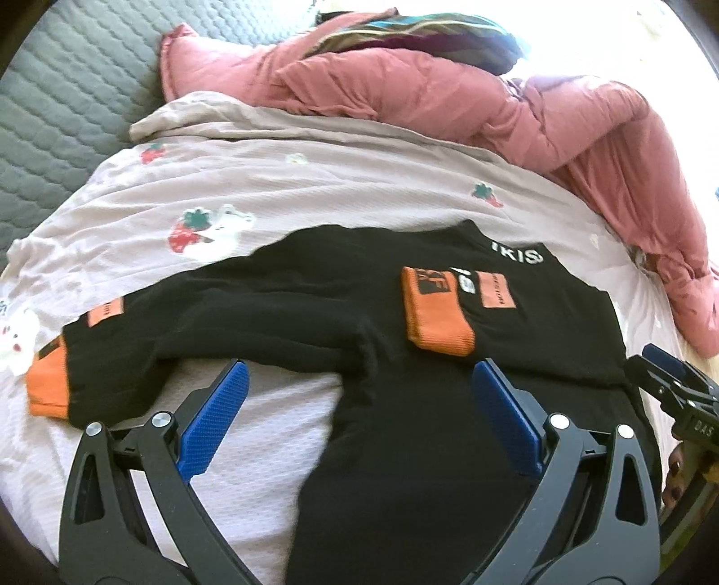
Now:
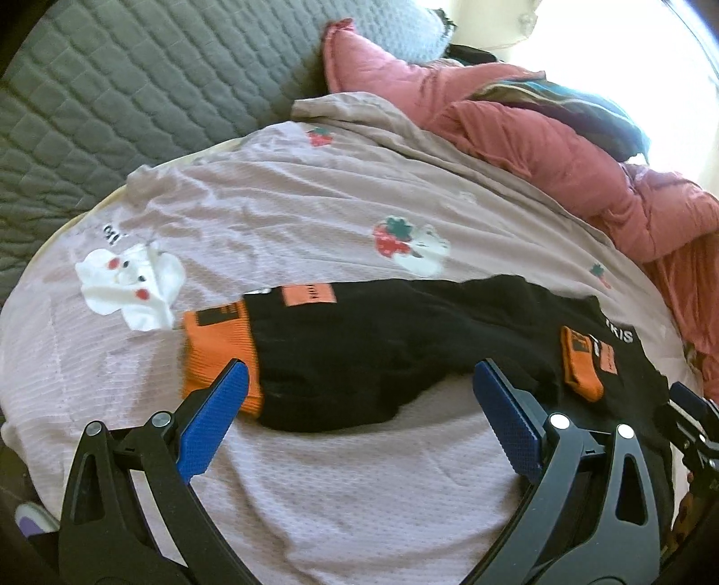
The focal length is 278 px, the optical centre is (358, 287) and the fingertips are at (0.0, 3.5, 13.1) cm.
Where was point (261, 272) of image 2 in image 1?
[82, 303]
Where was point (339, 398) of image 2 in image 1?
[113, 397]
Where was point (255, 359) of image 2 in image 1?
[66, 376]
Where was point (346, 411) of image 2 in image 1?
[118, 407]
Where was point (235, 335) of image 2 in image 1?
[56, 361]
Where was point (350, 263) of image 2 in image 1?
[146, 270]
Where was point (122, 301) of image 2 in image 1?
[8, 357]
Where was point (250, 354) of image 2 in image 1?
[63, 373]
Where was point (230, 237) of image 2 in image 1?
[67, 280]
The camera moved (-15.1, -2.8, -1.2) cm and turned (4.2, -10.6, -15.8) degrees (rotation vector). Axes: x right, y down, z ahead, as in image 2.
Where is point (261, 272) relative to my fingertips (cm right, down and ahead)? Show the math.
Match in image 1: (82, 303)
Lens distortion: too large to triangulate
Estimated depth ≈ 23.2 cm
Right of the camera ≈ -8.5 cm
Down from the camera ≈ -1.3 cm
From the fingertips = (right, down, depth) − fingertips = (-8.5, -1.3, 23.2) − (0.0, 3.5, 13.1) = (-8.5, -4.8, 10.1) cm
Would closing now pinch that exact spot? no
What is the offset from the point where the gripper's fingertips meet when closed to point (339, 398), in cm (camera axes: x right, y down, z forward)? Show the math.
Match in image 1: (113, 397)
Lens distortion: too large to triangulate
Estimated depth ≈ 15.9 cm
Right of the camera ≈ -1.2 cm
Down from the camera ≈ 6.7 cm
From the fingertips = (right, down, depth) − fingertips = (-1.2, 6.7, 15.9) − (0.0, 3.5, 13.1) = (-1.2, 3.2, 2.8) cm
Would closing now pinch that exact spot? no
